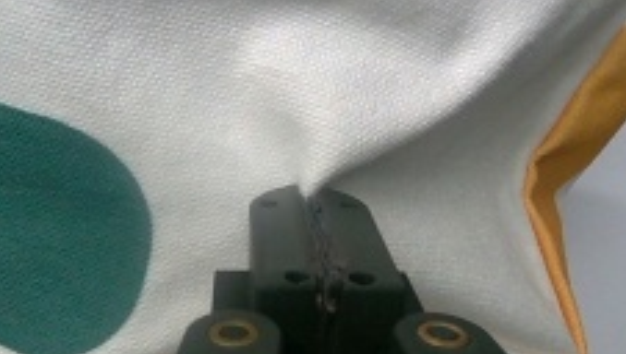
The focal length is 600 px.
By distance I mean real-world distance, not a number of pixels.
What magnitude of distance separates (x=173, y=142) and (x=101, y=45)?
0.025 meters

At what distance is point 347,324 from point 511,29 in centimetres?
6.6

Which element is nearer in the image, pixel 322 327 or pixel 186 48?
pixel 322 327

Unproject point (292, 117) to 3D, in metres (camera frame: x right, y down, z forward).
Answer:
(-0.005, -0.012, 0.122)

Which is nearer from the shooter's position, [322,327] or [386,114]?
[322,327]

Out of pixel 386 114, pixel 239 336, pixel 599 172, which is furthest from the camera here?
pixel 599 172

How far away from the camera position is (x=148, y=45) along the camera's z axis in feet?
0.403

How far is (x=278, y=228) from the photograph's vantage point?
0.311 feet

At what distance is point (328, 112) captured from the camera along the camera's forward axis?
0.117 m

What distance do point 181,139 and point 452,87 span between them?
56 mm

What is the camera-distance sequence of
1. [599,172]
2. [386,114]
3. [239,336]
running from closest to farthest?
[239,336] < [386,114] < [599,172]

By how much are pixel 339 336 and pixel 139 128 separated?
0.072m

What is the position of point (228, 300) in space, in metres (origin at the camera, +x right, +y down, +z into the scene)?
(-0.012, 0.018, 0.086)

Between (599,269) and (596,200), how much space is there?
0.046 metres

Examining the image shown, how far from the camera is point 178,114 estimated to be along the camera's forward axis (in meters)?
0.128

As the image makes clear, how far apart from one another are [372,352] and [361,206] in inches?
1.25

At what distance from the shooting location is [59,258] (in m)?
0.134

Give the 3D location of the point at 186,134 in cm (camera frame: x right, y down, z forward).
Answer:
(-2.7, -0.9, 12.9)

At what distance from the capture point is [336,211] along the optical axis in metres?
0.102

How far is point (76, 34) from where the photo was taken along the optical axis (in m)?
0.121

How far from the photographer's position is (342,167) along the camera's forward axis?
0.116m

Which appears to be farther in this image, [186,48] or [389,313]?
[186,48]

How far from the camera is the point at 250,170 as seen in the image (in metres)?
0.128
